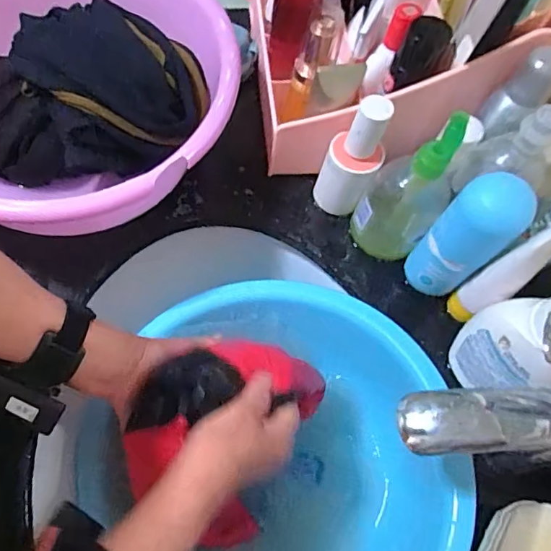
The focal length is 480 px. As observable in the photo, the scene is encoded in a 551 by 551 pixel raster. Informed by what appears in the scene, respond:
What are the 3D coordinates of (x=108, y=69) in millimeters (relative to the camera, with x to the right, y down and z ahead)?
(-152, -182, 440)

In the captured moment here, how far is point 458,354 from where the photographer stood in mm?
458

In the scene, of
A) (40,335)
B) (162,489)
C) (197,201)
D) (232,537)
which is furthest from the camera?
(197,201)

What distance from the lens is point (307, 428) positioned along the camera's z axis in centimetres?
51.7

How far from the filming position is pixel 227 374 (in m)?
0.390

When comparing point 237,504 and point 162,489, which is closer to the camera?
point 162,489

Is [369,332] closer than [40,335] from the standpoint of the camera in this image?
No

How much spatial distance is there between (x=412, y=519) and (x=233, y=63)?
43.9cm

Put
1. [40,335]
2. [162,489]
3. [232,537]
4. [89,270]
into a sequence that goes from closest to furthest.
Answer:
[162,489] < [40,335] < [232,537] < [89,270]

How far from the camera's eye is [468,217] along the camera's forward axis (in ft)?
1.348

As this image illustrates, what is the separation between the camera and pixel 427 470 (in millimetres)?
459

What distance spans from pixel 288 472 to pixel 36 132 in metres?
0.422

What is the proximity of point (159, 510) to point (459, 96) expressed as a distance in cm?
41.8

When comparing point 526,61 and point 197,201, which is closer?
point 526,61

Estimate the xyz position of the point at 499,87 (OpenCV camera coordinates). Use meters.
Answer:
(0.179, -0.151, 0.460)

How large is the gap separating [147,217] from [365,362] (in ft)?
0.874

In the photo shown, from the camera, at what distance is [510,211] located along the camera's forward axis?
0.404 m

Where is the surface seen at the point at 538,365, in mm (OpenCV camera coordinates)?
(190, 70, 388)

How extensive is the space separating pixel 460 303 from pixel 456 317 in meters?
0.019

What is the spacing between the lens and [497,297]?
0.443m

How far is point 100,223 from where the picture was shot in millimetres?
453

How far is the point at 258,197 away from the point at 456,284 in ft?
0.694

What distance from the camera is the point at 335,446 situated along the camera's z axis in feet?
1.651
